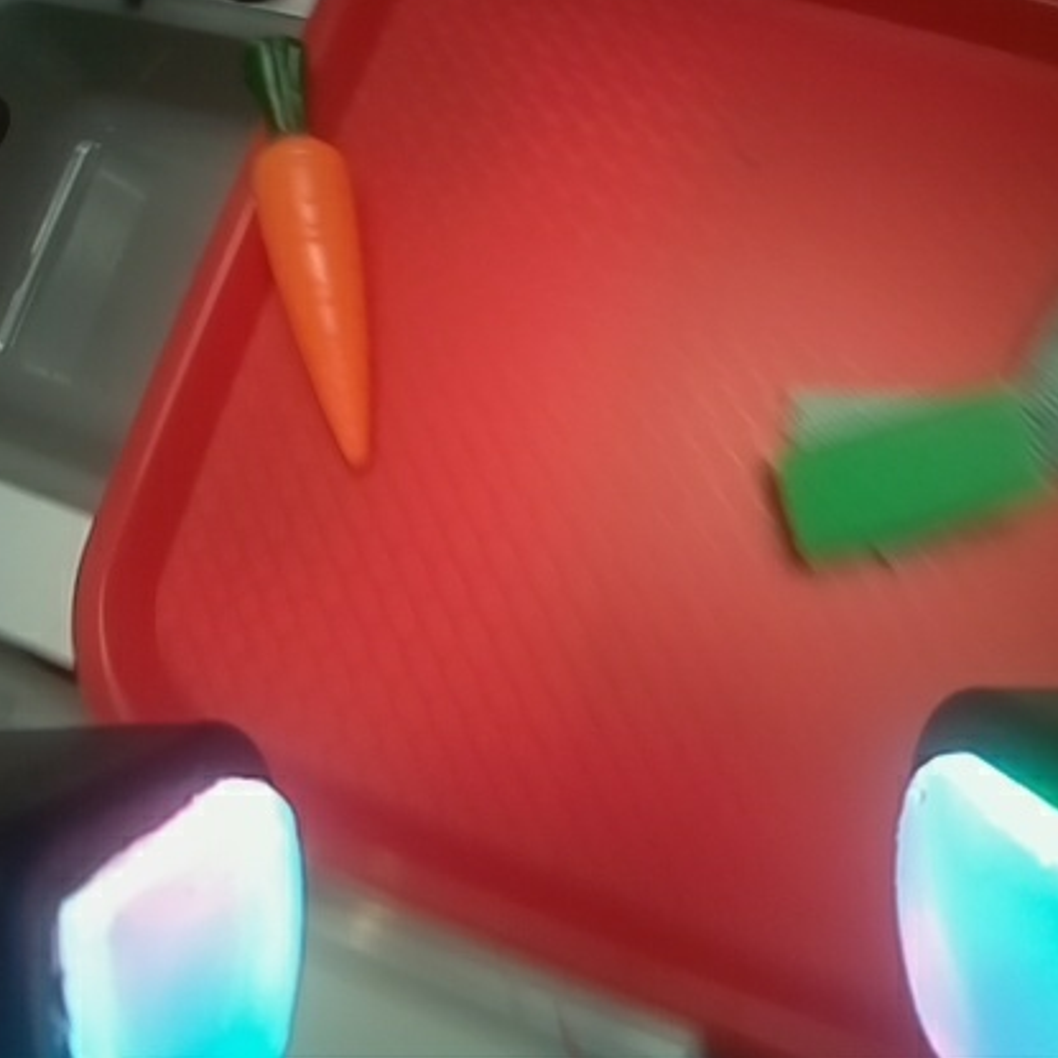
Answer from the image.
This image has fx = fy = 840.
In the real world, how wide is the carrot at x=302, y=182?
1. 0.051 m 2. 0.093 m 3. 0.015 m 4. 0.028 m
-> 4
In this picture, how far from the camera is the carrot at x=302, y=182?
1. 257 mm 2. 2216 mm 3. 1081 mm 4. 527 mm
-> 1
